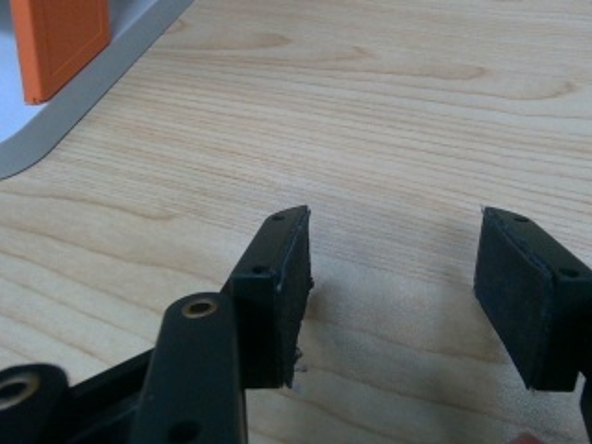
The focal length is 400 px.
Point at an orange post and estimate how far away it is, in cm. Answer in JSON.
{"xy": [61, 26], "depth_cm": 13.5}
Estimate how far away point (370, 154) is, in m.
0.14
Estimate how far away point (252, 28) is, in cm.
17.9
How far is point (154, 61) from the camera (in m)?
0.17
